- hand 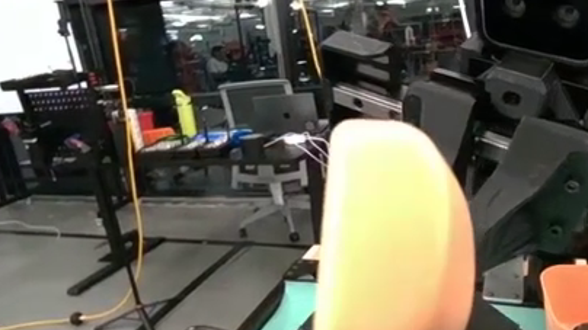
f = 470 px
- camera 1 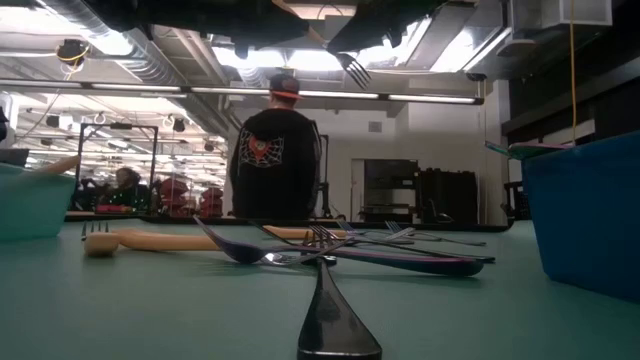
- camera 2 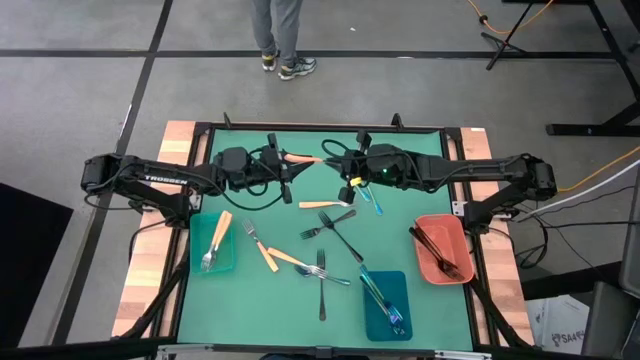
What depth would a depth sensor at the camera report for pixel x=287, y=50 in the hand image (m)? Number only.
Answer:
3.5
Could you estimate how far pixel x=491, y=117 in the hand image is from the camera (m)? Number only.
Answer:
0.2
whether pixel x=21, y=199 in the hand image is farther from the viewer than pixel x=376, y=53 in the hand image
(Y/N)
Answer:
Y
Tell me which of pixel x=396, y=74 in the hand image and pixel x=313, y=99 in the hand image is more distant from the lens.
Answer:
pixel x=313, y=99 in the hand image
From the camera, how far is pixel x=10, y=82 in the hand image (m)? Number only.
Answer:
2.3
